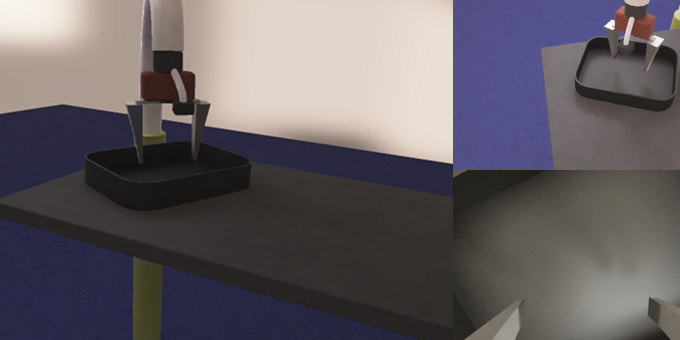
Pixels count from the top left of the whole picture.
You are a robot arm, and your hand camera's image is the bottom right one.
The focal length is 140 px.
(1) Under 90 millimeters from the camera, the bin at (x=566, y=251)? (Y/N)
Solution: N
(2) What's the distance to the spot at pixel (x=551, y=231) from the camera position?
Solution: Somewhere near 148 millimeters.
(3) Find the depth of the spot at pixel (x=530, y=276).
Solution: Somewhere near 157 millimeters.
(4) Is the camera closer to the spot at pixel (x=624, y=242) than to the spot at pixel (x=514, y=170)? (Y/N)
Solution: N
